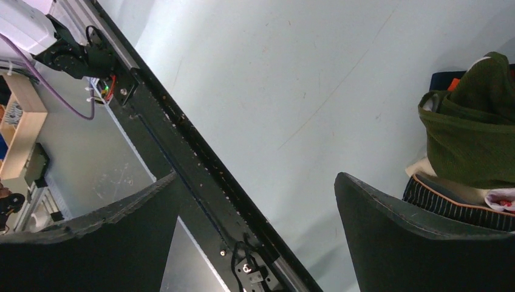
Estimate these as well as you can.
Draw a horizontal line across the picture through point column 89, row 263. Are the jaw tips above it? yes
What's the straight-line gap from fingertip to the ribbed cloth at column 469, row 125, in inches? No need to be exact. 9
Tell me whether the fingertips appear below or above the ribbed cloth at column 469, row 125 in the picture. below
